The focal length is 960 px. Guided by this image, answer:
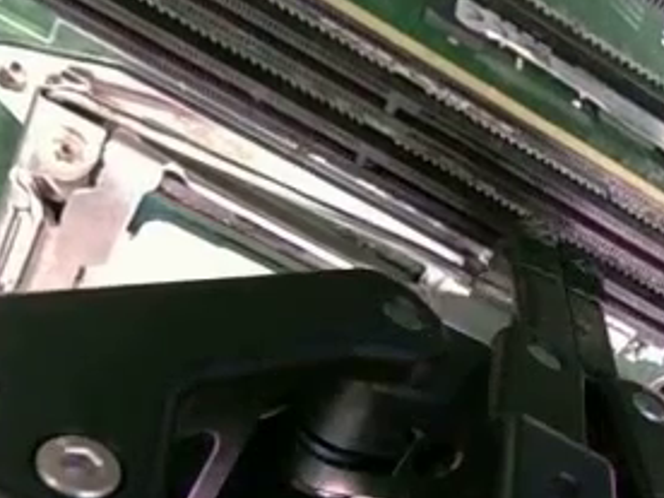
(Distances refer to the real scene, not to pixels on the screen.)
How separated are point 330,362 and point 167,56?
6.8cm

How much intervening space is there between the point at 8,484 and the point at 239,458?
0.040 meters

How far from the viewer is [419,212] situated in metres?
0.160

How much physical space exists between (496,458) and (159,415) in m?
0.031

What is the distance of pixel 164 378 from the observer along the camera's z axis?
87mm

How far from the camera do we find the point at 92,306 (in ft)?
0.305

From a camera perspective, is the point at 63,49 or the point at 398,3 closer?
the point at 398,3

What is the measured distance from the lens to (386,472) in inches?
4.34

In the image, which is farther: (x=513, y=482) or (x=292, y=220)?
(x=292, y=220)

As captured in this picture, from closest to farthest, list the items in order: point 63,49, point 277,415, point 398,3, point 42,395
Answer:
point 42,395, point 277,415, point 398,3, point 63,49

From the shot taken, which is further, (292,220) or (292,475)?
(292,220)

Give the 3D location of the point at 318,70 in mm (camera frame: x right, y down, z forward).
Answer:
(-2, -26, 148)

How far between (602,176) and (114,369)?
92mm

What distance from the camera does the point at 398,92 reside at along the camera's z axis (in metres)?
0.147

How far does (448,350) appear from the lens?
11.7 centimetres

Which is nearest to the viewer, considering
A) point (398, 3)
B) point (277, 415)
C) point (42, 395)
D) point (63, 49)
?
point (42, 395)

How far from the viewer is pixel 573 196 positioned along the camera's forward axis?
15.1cm

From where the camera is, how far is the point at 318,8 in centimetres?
14.3

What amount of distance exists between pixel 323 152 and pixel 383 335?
54mm

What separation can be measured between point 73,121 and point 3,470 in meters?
0.096

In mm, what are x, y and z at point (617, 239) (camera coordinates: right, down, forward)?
(47, -2, 154)

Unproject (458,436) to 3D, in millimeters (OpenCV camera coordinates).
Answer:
(14, 21, 105)

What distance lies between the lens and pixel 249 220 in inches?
6.43
